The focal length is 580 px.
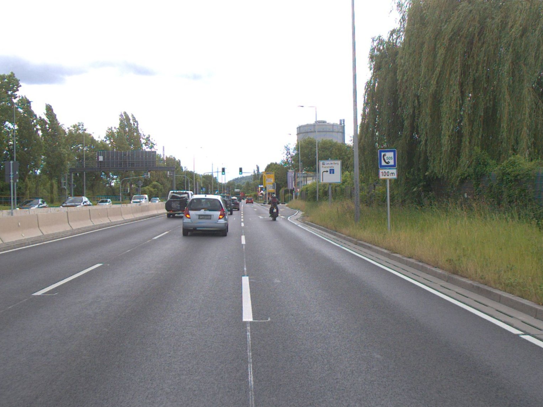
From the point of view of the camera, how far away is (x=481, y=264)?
33.6 feet

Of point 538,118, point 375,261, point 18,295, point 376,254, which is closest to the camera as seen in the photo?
point 18,295

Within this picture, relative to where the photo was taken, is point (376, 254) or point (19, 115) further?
point (19, 115)

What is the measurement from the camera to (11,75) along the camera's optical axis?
210 ft

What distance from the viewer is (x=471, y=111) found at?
73.3 feet

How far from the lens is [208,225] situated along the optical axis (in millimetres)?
21720

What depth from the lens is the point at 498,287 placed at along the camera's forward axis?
9119 millimetres

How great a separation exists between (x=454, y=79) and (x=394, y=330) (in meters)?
17.5

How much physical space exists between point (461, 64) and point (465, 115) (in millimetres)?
1963

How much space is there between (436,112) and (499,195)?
5424 millimetres

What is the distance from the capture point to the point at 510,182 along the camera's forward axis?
1820cm

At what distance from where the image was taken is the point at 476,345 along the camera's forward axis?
242 inches

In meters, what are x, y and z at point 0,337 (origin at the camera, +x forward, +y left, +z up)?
(6.34, 2.95, -1.40)

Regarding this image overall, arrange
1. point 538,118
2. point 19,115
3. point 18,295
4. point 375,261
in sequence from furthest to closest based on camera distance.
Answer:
point 19,115 → point 538,118 → point 375,261 → point 18,295

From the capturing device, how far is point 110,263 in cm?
1329

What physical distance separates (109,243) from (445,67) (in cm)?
1411

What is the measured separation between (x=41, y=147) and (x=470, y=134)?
61948mm

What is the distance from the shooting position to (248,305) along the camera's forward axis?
8435 mm

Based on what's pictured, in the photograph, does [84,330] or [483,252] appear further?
[483,252]

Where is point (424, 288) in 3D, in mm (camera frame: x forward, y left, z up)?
(9948, -2644, -1401)

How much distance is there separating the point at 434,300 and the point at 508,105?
15.5 m

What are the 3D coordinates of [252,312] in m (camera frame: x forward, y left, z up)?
(7.88, 0.26, -1.42)

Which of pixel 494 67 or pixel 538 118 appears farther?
pixel 538 118
